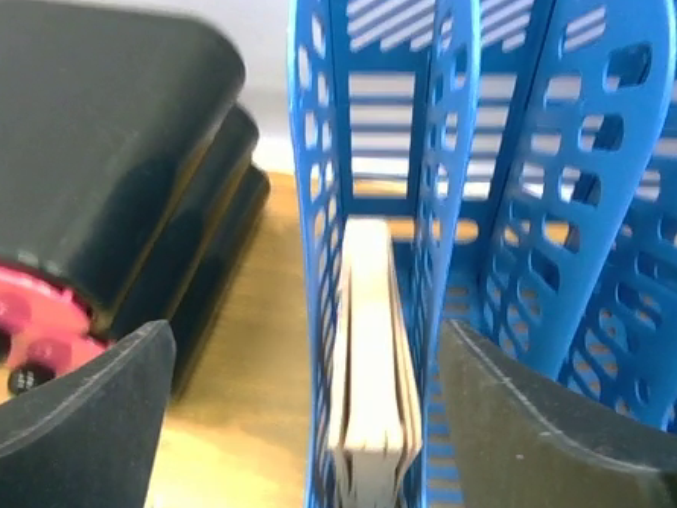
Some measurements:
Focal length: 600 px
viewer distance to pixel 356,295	10.1 inches
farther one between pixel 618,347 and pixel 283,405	pixel 283,405
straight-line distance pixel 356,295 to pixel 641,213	5.4 inches
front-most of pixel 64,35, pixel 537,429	pixel 537,429
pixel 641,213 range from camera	10.7 inches
